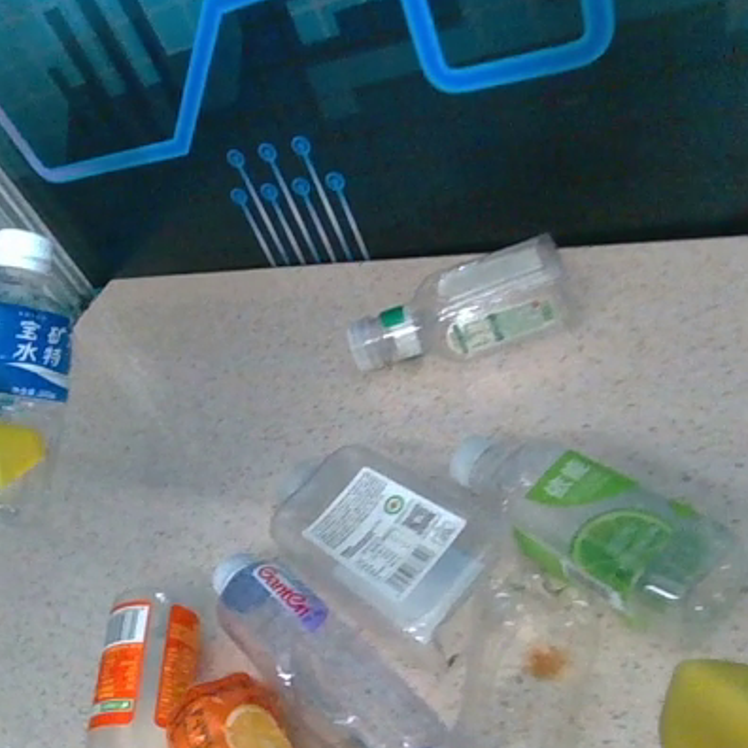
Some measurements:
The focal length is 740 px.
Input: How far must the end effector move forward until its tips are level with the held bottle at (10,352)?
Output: 28.1 cm
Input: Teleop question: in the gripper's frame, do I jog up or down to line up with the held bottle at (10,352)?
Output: down
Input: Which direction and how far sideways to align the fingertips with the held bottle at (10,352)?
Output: 14.0 cm left
